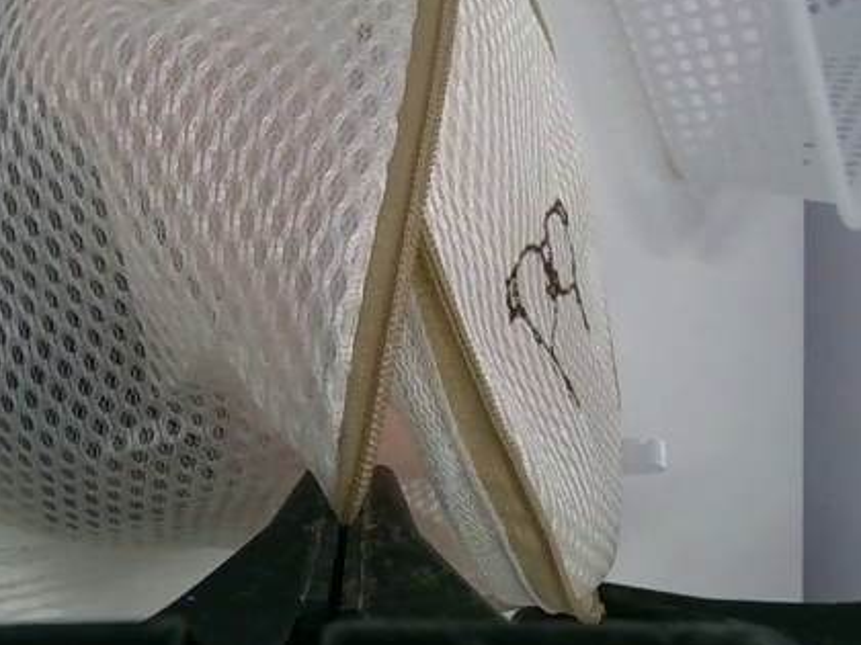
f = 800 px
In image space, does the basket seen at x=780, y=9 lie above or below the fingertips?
above
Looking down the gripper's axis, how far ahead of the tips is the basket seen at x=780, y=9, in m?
0.289m
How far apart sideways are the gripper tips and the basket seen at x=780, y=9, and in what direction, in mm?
192mm to the right
